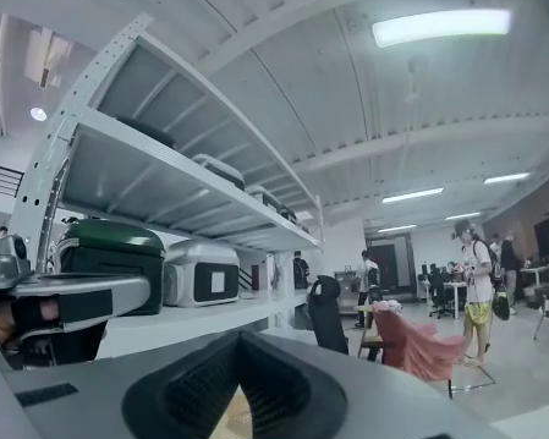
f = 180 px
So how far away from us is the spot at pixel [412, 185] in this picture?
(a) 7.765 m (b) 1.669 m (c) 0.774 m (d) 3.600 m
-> d
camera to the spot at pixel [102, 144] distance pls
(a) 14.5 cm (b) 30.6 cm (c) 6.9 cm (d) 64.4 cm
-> b
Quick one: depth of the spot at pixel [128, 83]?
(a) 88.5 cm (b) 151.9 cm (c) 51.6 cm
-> c
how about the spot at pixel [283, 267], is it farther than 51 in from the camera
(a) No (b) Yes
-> b
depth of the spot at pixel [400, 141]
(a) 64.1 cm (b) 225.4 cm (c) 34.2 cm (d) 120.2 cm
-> b
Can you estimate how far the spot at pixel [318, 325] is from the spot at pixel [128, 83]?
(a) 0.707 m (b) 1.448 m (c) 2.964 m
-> b
